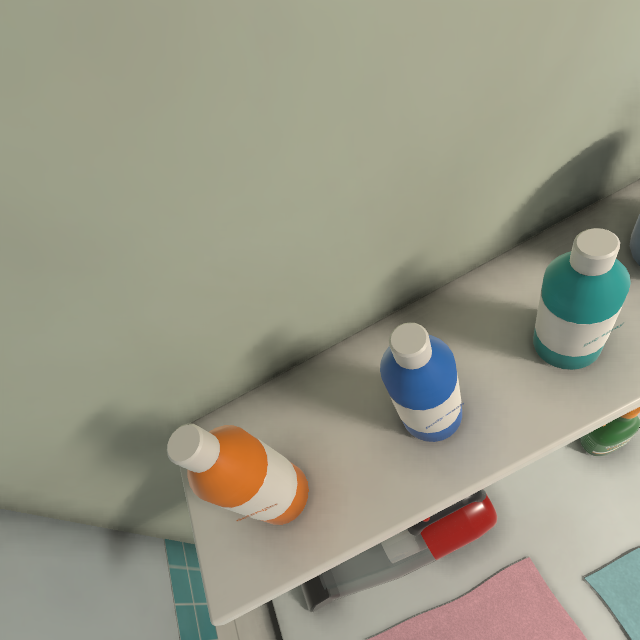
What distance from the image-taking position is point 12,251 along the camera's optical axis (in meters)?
0.26

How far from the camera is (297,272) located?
1.169 ft

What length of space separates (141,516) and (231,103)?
537mm

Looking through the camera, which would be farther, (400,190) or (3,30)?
(400,190)

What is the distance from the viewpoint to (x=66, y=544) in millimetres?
495

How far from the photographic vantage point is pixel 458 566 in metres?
0.78

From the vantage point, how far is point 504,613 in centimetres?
72.1

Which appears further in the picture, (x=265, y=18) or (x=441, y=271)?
(x=441, y=271)

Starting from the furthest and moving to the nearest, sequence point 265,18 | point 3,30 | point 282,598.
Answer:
point 282,598
point 265,18
point 3,30

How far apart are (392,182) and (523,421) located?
21.6 cm

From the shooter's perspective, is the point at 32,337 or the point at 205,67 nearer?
the point at 205,67

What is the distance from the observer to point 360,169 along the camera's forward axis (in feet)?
1.00

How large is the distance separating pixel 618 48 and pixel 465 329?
9.33 inches

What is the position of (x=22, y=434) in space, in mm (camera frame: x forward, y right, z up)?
(374, -251, -97)

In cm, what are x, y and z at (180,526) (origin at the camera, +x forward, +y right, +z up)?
(65.4, -20.6, -30.5)

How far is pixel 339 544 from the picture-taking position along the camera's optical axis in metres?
0.35

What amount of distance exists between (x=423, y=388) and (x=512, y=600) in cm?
65.1

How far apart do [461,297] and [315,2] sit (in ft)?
0.95

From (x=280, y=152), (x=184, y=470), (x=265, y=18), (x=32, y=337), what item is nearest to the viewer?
(x=265, y=18)

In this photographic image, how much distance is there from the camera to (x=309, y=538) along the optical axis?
36.2cm

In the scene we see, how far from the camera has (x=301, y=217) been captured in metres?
0.32

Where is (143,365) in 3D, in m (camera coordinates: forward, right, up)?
(0.368, -0.147, -0.038)

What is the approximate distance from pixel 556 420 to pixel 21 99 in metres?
0.40
